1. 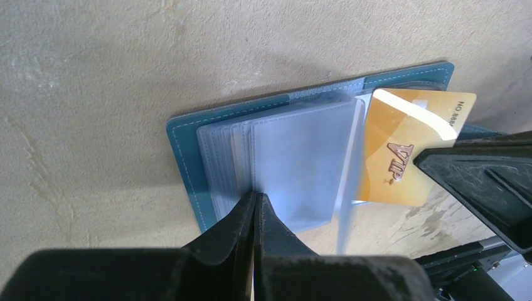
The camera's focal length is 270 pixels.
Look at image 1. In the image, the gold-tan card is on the right.
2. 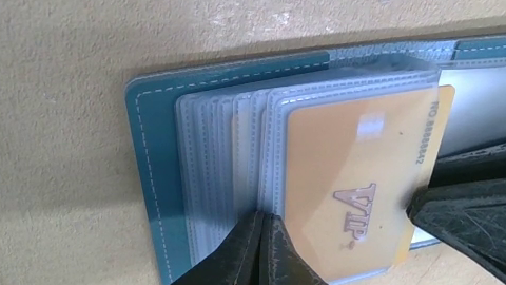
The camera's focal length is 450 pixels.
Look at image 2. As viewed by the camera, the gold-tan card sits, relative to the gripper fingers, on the right.
